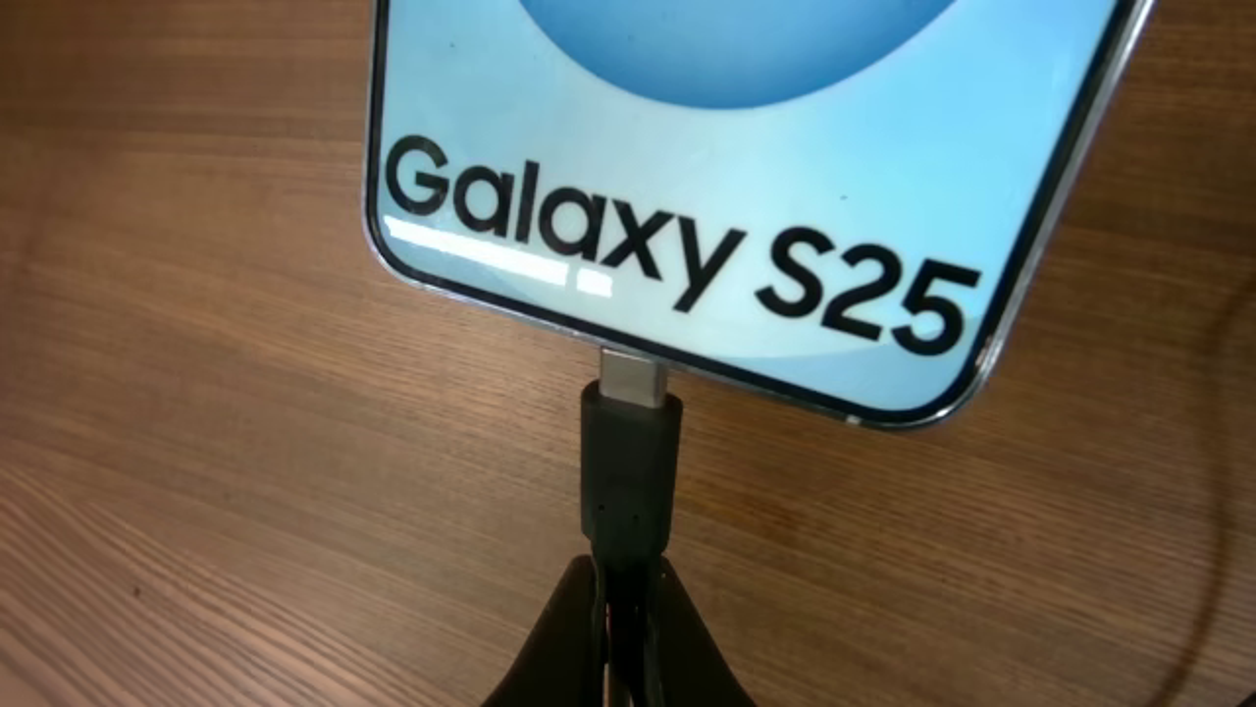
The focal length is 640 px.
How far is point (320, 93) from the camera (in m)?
0.397
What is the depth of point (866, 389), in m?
0.063
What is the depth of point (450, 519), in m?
0.316
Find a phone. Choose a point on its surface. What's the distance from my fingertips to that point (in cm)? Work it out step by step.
Where the fingertips would meet: at (620, 585), depth ≈ 9.5 cm
Phone: at (738, 185), depth ≈ 6.2 cm
Ahead = object depth - fingertip depth = 6.2 - 9.5 = -3.3 cm
Right of the fingertips ≈ 1.2 cm
Down from the fingertips ≈ -5.1 cm
Straight-line distance = √(ahead² + right² + down²) = √((-3.3)² + 1.2² + (-5.1)²) = 6.2 cm
